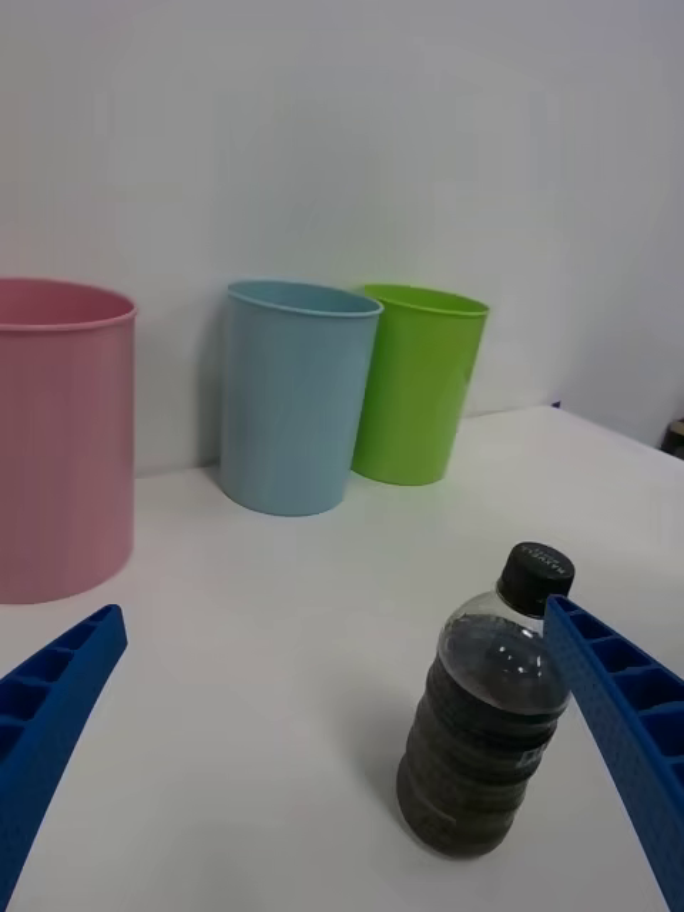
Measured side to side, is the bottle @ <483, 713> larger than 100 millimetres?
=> Nope
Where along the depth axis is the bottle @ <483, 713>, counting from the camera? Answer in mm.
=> 263 millimetres
